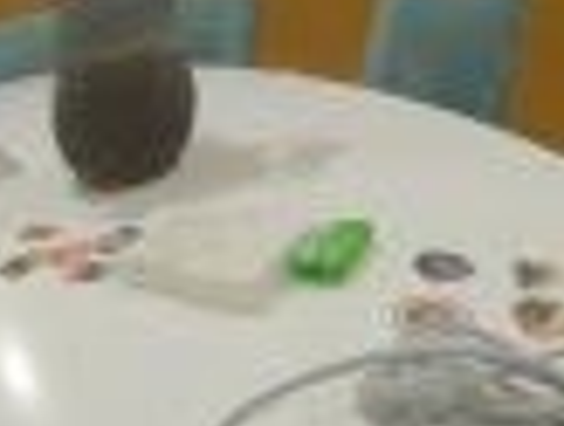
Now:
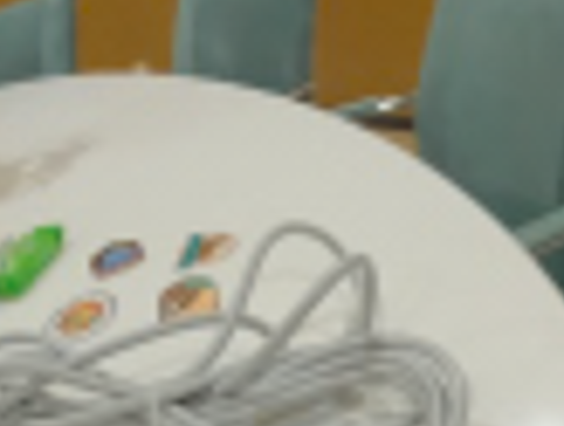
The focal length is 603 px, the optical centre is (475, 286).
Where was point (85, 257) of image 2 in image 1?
[407, 259]
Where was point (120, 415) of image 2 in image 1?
out of view
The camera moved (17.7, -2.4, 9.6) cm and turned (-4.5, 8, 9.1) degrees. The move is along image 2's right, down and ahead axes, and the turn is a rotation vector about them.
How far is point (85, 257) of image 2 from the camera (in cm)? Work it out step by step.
Same point in image 1: (407, 259)
Lens distortion: too large to triangulate
Estimated depth ≈ 41.8 cm
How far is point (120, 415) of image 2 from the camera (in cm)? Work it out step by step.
Same point in image 1: out of view, so can't triangulate
Estimated depth ≈ 23.1 cm
